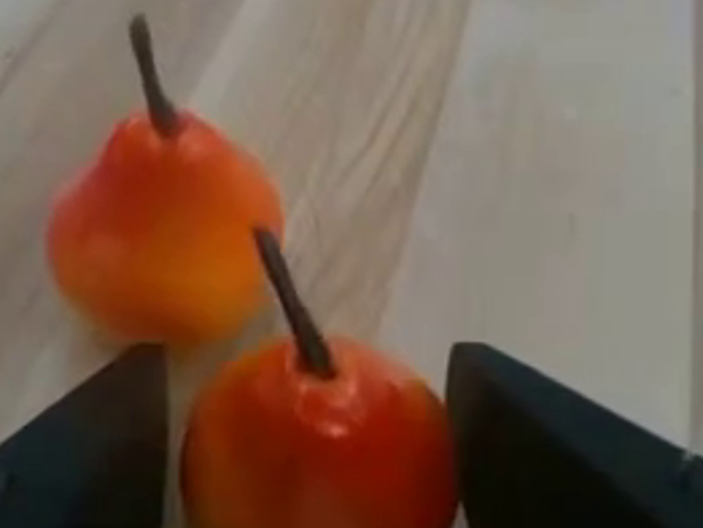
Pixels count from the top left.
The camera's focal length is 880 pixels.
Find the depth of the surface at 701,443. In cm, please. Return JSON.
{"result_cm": 12.6}
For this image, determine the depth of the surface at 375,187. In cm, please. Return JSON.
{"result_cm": 14.8}
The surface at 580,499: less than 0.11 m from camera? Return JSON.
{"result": true}
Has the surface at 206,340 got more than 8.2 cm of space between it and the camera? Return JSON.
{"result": true}
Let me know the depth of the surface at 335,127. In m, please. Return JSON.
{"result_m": 0.155}
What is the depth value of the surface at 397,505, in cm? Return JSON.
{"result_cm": 9.3}
